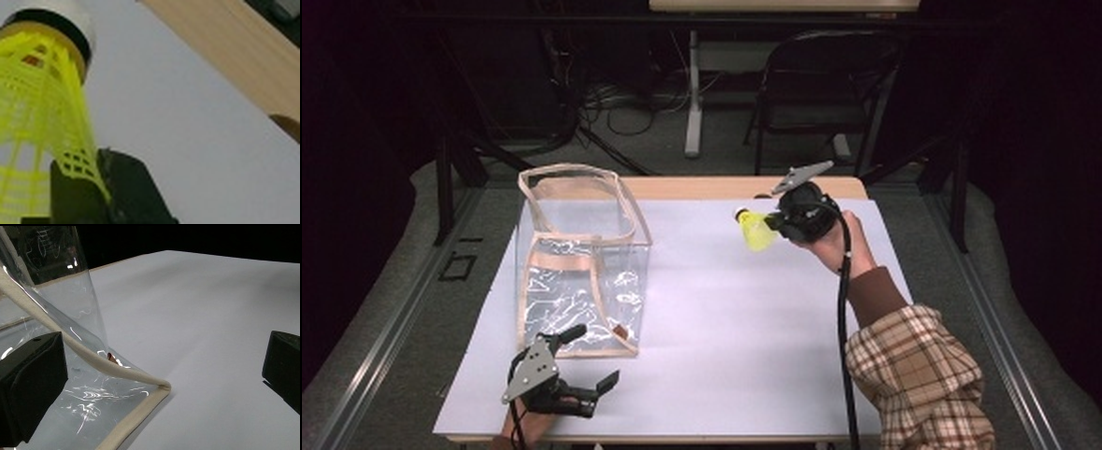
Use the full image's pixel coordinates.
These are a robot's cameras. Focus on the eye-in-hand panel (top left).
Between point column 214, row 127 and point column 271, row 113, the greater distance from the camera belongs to point column 271, row 113.
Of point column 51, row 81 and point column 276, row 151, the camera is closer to point column 51, row 81.
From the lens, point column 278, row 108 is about 39.2 cm away.
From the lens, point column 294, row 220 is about 31.9 cm away.
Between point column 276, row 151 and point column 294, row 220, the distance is 4.6 cm.
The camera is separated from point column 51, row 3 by 11.6 cm.
